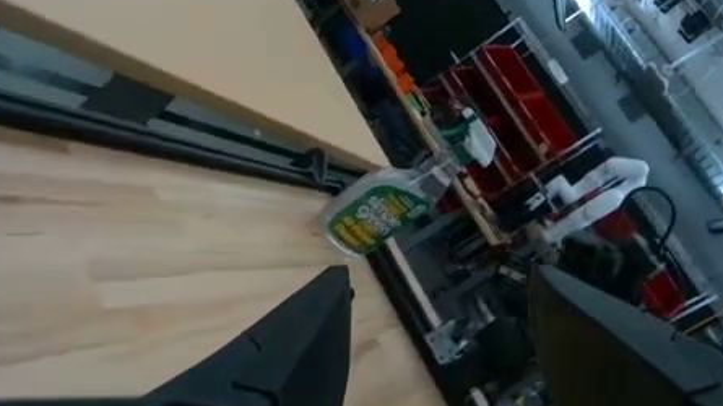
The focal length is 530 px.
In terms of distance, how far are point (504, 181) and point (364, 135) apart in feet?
13.930

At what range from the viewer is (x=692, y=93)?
4.734 m

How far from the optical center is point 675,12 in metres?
4.501

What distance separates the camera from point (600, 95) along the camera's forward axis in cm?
510.5

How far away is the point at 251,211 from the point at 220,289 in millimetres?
156

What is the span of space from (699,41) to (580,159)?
1456 mm

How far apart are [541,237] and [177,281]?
2.816 metres

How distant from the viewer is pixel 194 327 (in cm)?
45.9

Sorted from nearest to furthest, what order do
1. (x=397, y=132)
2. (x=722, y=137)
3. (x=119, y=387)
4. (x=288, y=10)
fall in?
1. (x=119, y=387)
2. (x=288, y=10)
3. (x=397, y=132)
4. (x=722, y=137)

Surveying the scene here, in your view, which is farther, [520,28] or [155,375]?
[520,28]

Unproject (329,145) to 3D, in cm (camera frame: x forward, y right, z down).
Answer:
(95.1, -5.6, -10.3)

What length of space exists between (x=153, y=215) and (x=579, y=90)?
536.6cm

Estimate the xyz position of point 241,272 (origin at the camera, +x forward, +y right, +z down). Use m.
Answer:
(0.562, -0.125, 0.072)

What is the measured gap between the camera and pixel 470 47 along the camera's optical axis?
16.539 feet

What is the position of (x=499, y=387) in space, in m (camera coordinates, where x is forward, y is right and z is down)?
(0.801, 0.215, 0.286)

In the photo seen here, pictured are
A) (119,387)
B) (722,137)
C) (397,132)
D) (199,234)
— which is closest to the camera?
(119,387)

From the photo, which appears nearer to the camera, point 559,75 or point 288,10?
point 288,10

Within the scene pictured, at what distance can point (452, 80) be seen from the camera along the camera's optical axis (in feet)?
17.177

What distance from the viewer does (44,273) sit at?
1.217ft

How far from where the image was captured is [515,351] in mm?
772

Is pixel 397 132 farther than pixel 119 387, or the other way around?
pixel 397 132

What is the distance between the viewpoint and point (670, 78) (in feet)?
15.375
